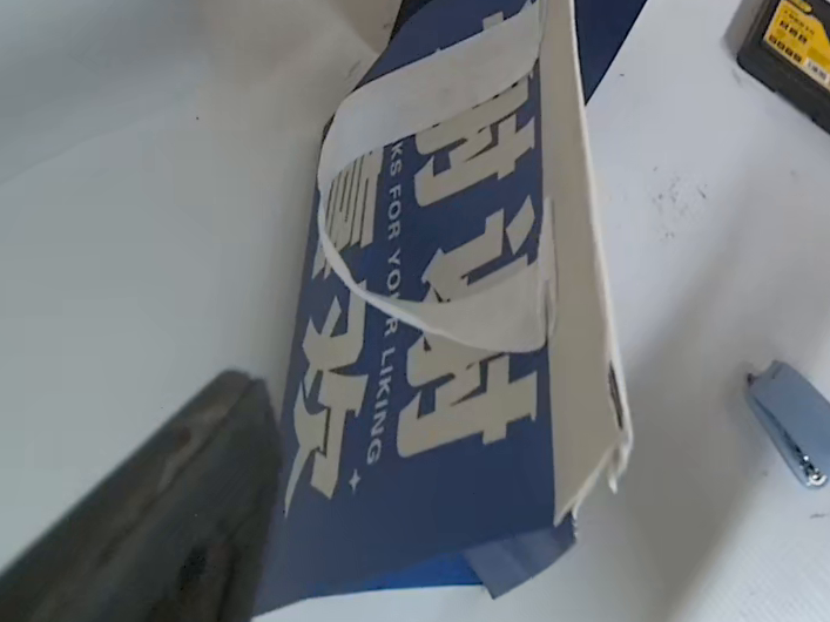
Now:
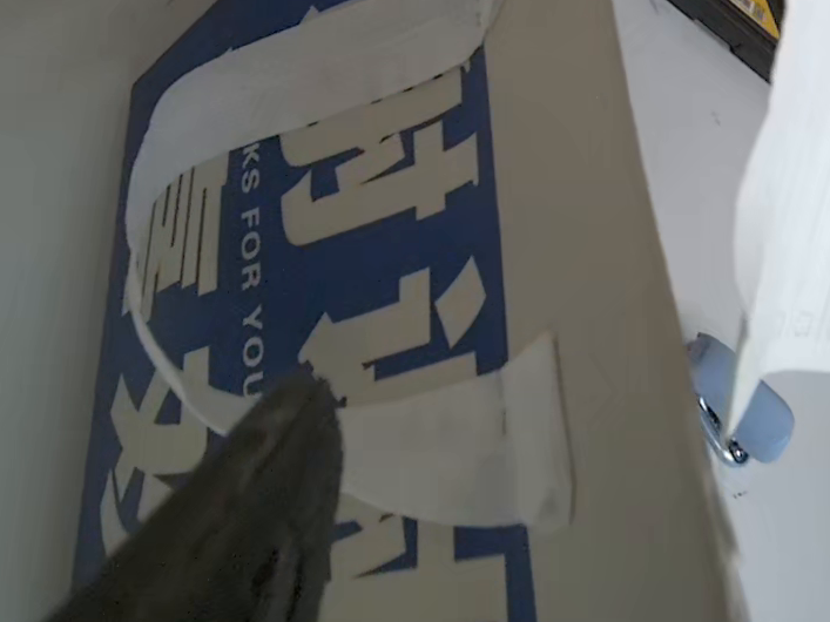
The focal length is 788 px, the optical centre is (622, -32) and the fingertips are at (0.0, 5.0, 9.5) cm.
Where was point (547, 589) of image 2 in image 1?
[554, 378]
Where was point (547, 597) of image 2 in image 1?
[554, 383]
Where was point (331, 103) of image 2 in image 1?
[447, 110]
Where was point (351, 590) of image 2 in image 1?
[446, 414]
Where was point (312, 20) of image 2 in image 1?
[437, 54]
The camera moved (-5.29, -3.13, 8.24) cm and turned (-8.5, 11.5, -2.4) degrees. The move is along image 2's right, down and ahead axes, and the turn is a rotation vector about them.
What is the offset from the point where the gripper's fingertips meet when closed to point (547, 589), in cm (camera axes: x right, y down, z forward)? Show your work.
Match in image 1: (554, 378)
Lens distortion: small
With the camera's turn undone = (554, 378) rotated by (8.5, -11.5, 2.4) degrees = (384, 245)
Shift in y = 245 - 589 = -344 px
Pixels from centre = 245 - (-32) = 277 px
Depth = (focal length * move down - pixels from centre * move ahead) / shift = (788 * (-3.13) - 277 * 8.24) / (-344) = (-2466.44 - 2282.48) / (-344) = -4748.92 / (-344) = 13.8 cm
Right of the camera: about -1.3 cm
Down from the camera: about 10.2 cm
Offset = (right, down, depth) - fingertips = (-1.3, 10.2, 13.8) - (0.0, 5.0, 9.5) = (-1.3, 5.2, 4.3) cm
Between the fingers? no
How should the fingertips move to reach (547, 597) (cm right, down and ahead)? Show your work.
Match in image 1: (554, 383)
Lens distortion: small
With the camera's turn undone = (554, 383) rotated by (8.5, -11.5, 2.4) degrees = (384, 250)
Shift in y = 250 - 597 = -347 px
Pixels from centre = 250 - (-32) = 282 px
Depth = (focal length * move down - pixels from centre * move ahead) / shift = (788 * (-3.13) - 282 * 8.24) / (-347) = (-2466.44 - 2323.68) / (-347) = -4790.12 / (-347) = 13.8 cm
Right of the camera: about -1.3 cm
Down from the camera: about 10.3 cm
Offset = (right, down, depth) - fingertips = (-1.3, 10.3, 13.8) - (0.0, 5.0, 9.5) = (-1.3, 5.3, 4.3) cm
Between the fingers? no
